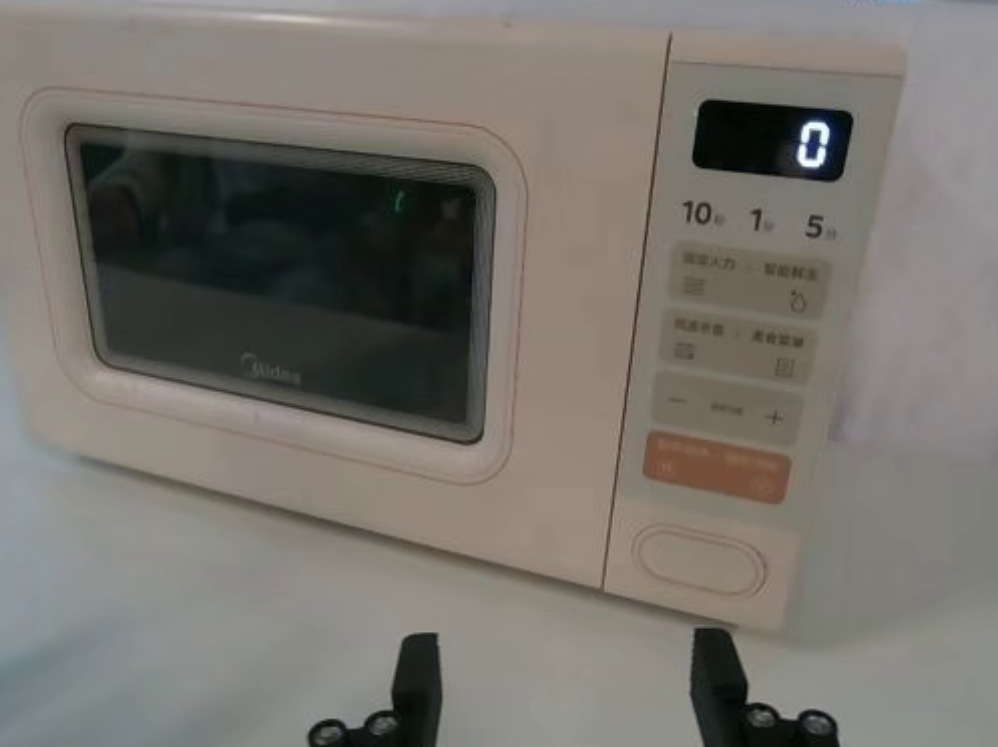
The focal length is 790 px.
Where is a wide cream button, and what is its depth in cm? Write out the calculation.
Position in the image: (699, 559)
Edges: (635, 547), (765, 575)
Span in the image = sqrt((765 - 635)**2 + (575 - 547)**2) = 133 px
Actual span ~ 5.6 cm
Depth = focal length * actual span / span in the image = 790 * 5.6 / 133 = 33.3 cm
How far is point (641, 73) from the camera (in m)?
0.282
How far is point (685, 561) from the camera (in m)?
0.345
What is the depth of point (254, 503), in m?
0.437
